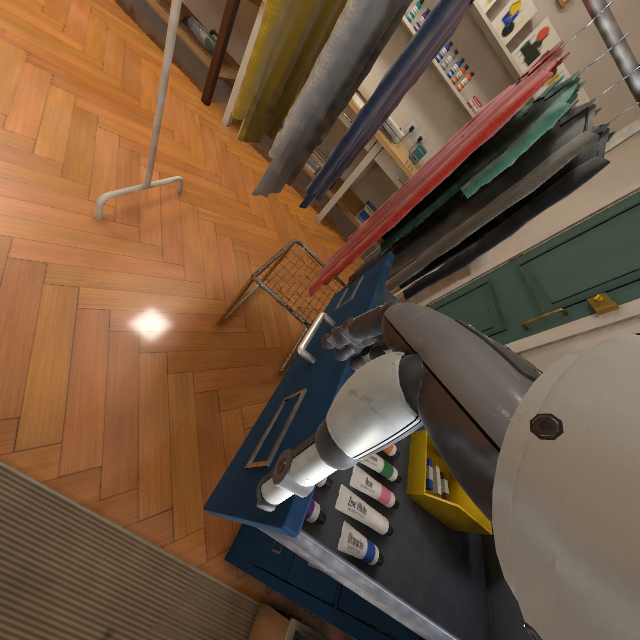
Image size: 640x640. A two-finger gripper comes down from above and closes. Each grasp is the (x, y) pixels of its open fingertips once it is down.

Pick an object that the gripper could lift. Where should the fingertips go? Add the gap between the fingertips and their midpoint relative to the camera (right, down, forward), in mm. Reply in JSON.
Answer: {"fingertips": [[365, 532], [371, 503]], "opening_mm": 39, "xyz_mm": [77, 312, 386]}

